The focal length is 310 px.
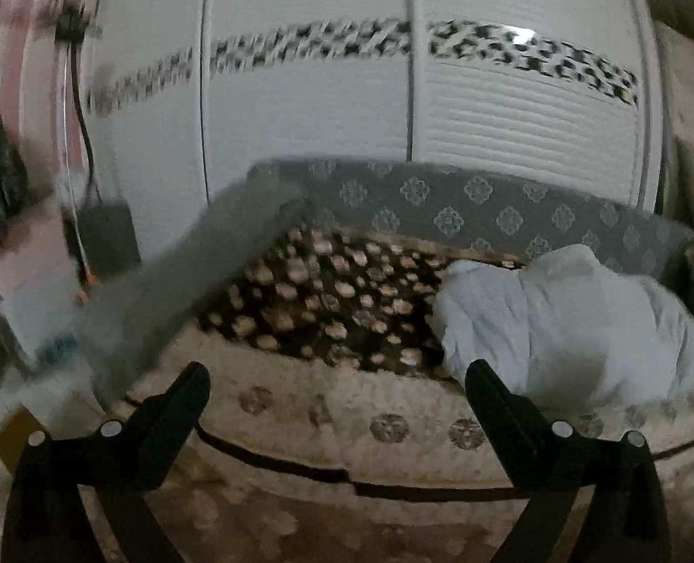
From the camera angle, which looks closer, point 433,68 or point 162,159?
point 433,68

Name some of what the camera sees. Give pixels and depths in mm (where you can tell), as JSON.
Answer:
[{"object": "dark hanging cable", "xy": [77, 101]}, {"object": "pale blue-white bundled garment", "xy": [567, 329], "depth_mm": 330}, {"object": "black-and-white patterned band", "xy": [334, 41]}, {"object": "cream patterned bedspread", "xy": [336, 424], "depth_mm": 346}]

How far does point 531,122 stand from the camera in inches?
33.55

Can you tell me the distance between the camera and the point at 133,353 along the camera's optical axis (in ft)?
1.19

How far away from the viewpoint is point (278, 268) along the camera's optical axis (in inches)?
26.29

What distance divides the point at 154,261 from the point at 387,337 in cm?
49.5

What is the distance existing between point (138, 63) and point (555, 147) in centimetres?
195.8

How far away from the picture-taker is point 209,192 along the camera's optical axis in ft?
4.21

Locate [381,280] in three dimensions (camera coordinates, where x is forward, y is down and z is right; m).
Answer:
(0.675, -0.002, 0.074)

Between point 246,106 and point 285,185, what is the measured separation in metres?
0.56

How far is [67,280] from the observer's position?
1058mm

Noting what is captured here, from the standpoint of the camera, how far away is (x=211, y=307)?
0.51 meters

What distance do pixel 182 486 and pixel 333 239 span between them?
65.2cm

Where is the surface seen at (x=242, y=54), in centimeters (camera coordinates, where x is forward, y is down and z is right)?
(99.0, -95.1, -42.4)

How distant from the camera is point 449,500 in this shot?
25.2 cm

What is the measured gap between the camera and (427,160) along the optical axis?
3.330 feet

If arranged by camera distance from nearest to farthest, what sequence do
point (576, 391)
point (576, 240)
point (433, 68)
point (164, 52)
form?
point (576, 391)
point (576, 240)
point (433, 68)
point (164, 52)
